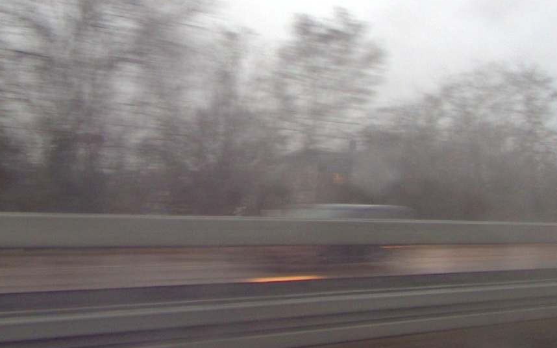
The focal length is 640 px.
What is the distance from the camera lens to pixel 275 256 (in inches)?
184

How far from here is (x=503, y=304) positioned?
5.82m

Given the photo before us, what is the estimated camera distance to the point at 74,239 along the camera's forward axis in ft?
11.4

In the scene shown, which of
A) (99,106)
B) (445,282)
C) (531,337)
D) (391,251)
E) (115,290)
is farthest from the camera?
(99,106)

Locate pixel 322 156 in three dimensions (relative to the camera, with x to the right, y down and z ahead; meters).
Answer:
(1.92, -0.77, 30.09)

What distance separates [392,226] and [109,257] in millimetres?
2376

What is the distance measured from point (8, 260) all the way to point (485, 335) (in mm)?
5466

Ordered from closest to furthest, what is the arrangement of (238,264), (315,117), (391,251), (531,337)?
(238,264)
(391,251)
(531,337)
(315,117)

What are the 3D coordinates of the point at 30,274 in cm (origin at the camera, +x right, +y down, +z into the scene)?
(-142, 56, 350)

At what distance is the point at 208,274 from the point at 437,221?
2178 mm

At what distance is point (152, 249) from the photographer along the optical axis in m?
3.76

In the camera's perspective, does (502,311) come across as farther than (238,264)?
Yes

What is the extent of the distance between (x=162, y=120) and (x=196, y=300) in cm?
2411

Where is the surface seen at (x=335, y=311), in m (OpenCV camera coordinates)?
(0.38, 0.92, 4.50)

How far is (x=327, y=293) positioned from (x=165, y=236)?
5.52ft

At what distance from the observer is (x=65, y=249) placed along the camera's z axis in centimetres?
353

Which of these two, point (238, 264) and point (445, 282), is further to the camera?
point (445, 282)

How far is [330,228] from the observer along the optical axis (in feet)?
15.6

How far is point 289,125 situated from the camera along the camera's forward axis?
28667 millimetres

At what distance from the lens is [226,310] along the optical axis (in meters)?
3.93

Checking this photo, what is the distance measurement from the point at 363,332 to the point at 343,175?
78.7ft

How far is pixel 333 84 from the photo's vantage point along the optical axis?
28792 mm

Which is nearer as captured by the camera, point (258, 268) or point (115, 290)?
point (115, 290)
